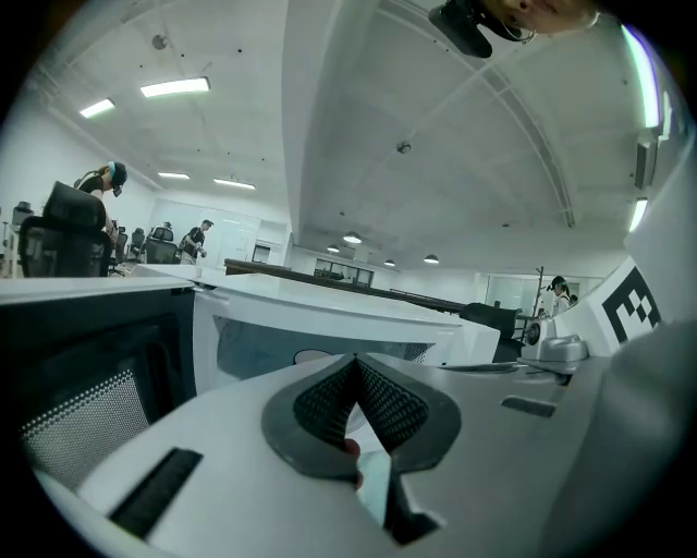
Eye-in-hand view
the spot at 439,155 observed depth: 2.27 metres.
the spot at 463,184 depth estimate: 2.76 metres.
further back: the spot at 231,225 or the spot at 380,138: The spot at 231,225.
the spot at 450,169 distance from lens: 2.50 metres.
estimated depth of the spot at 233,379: 0.23 metres.
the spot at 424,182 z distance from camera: 3.05 metres.
